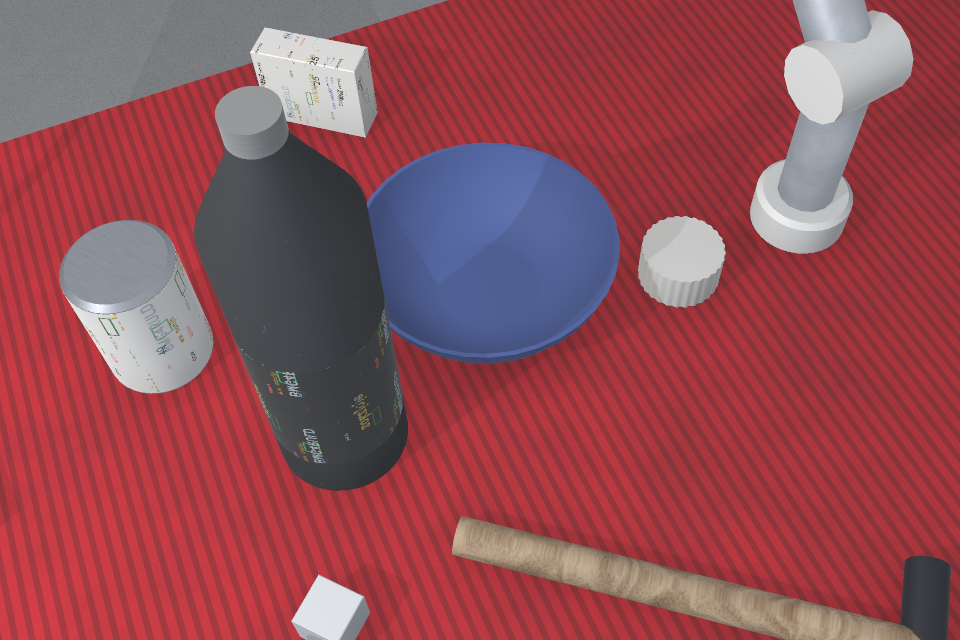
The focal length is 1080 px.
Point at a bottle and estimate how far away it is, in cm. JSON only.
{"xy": [302, 295], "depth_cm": 53.0}
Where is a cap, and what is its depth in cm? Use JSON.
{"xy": [681, 261], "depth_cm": 77.2}
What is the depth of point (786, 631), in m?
0.64
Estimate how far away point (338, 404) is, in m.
0.62
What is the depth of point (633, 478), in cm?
71.7
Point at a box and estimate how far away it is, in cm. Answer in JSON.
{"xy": [317, 80], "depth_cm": 84.8}
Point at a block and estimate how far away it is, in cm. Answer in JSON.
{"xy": [330, 612], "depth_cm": 64.1}
